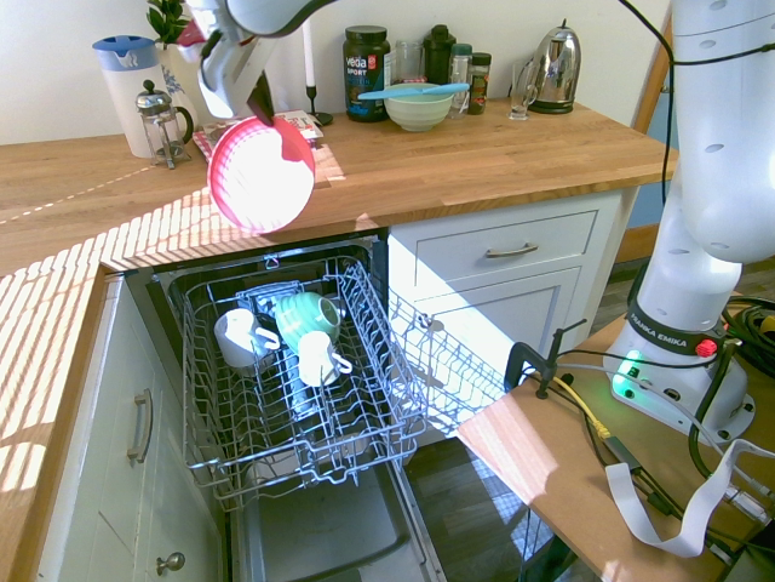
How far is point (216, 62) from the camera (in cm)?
60.5
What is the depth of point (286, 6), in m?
0.485
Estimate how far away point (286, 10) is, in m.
0.489
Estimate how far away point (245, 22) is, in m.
0.494
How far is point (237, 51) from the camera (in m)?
0.637
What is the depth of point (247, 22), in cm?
49.3
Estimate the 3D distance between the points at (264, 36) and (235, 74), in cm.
14.8
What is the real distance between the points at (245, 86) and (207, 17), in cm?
10.3
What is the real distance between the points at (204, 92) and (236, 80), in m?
0.050
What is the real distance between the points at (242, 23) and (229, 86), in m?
0.148
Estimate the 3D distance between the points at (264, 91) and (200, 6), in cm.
17.8
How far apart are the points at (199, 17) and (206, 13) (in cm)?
1.3
